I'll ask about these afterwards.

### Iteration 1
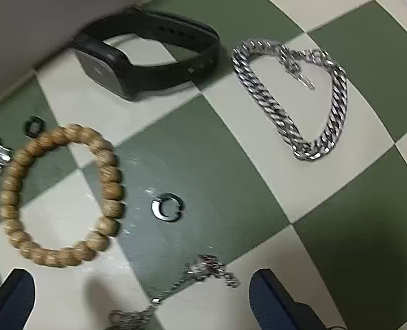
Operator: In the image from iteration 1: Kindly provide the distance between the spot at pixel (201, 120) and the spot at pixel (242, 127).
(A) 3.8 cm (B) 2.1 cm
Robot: B
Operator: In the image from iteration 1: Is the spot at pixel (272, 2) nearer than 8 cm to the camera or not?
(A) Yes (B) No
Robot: B

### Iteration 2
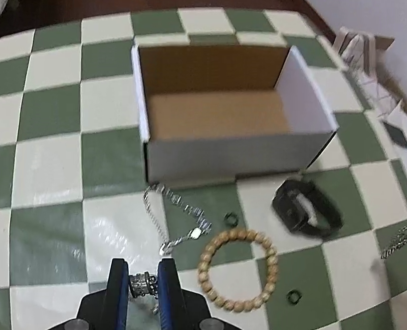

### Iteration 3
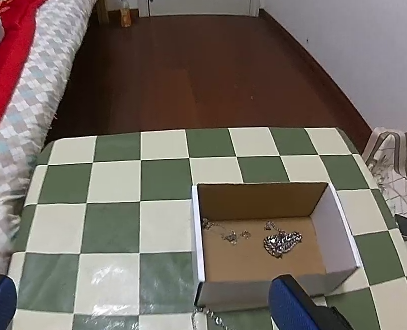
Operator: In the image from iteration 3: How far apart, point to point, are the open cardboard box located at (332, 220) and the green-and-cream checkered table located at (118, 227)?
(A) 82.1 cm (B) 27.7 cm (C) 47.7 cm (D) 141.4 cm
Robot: B
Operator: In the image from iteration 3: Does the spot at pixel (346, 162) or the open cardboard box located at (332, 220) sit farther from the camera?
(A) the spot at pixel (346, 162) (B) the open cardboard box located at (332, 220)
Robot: A
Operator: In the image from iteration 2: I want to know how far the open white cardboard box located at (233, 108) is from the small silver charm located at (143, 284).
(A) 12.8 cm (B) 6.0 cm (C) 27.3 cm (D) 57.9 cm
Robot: C
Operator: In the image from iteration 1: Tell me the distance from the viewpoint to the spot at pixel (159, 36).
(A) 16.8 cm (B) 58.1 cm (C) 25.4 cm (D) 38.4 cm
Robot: A
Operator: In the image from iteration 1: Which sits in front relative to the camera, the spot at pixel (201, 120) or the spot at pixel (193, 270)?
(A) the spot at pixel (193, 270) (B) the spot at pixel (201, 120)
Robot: A
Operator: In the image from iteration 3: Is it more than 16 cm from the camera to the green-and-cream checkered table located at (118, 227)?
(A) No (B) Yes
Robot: B
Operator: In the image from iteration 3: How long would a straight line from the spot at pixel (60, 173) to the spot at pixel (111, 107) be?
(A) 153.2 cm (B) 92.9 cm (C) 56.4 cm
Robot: B
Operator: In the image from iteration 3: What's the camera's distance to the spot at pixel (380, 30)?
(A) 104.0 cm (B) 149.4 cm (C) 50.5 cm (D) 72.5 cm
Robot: A
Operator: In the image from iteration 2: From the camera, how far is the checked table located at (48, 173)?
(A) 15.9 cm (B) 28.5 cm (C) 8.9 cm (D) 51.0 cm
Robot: B
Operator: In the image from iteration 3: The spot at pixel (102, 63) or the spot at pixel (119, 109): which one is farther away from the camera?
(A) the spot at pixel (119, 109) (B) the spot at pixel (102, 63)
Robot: B
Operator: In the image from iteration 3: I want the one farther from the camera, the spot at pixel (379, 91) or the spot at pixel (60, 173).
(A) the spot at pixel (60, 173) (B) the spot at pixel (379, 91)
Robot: B
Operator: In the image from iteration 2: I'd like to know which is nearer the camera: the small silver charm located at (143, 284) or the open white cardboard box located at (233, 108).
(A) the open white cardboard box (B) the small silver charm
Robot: B
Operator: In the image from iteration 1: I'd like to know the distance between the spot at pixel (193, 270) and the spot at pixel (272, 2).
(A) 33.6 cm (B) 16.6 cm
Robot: B
